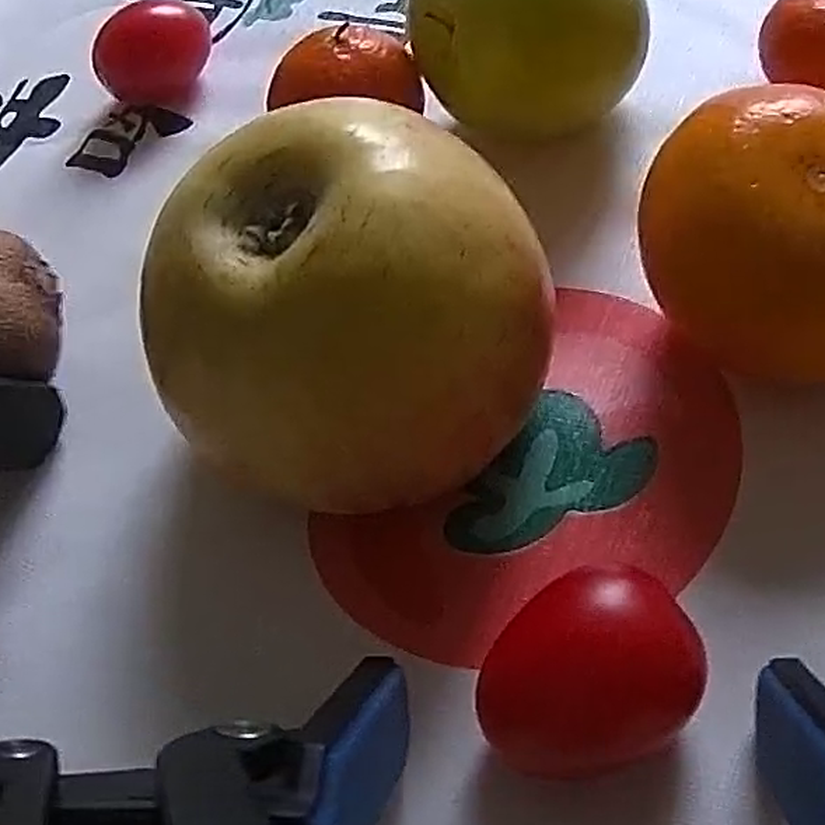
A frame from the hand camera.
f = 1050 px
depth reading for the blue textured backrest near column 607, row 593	No blue textured backrest in this image
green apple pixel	column 530, row 25
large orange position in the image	column 793, row 233
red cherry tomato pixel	column 593, row 674
